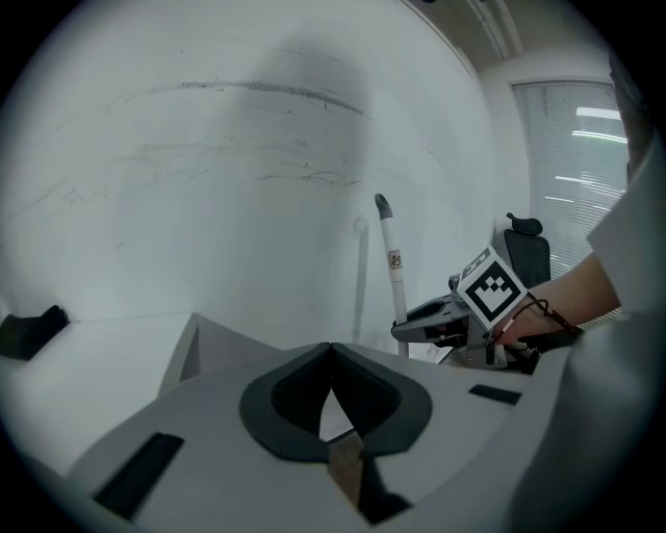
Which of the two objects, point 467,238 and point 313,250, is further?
point 467,238

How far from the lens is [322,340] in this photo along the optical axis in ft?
0.96

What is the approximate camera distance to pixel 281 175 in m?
0.19

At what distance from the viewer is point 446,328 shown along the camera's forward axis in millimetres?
188

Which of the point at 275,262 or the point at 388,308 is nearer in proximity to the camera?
the point at 275,262

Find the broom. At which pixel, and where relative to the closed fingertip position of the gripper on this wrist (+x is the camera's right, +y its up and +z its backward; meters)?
(394, 274), offset (0.091, 0.041, -0.130)

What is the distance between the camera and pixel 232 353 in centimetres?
21.0

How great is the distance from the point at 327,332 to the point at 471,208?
76.6cm

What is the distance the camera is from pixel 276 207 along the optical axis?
19.6cm

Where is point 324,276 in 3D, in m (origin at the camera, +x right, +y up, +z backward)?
(-0.014, -0.017, -0.258)

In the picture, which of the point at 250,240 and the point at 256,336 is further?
the point at 256,336

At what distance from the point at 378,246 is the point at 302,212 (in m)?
0.16

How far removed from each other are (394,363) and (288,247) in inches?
7.50

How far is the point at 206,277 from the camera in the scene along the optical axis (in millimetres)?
172

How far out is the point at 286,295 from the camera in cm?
23.4

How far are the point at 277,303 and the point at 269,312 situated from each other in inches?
0.78

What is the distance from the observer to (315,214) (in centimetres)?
22.4

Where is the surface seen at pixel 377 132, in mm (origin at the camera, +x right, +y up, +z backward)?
(83, 249, -235)
